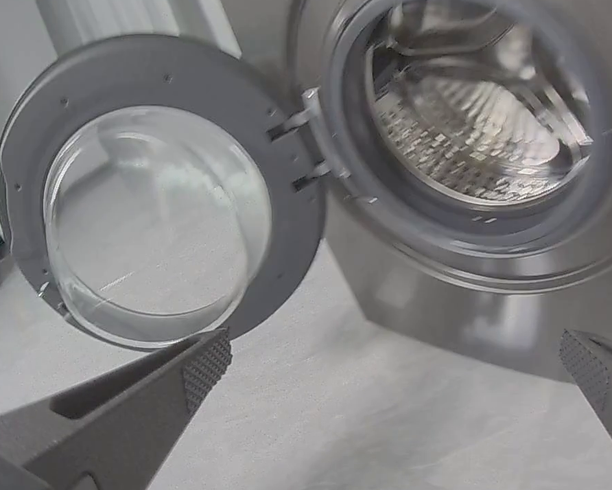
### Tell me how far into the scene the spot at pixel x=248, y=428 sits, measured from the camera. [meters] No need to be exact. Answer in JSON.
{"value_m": 0.73}

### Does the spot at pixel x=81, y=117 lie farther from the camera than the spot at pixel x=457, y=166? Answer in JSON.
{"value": false}

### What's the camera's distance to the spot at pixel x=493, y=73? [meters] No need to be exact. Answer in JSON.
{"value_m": 0.50}

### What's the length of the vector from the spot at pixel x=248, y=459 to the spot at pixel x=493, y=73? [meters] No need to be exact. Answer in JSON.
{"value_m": 0.85}

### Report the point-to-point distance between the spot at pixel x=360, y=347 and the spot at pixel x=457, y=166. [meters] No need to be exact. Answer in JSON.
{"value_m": 0.44}

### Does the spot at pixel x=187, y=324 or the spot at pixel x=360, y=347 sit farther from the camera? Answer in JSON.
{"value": "spot at pixel x=360, y=347"}

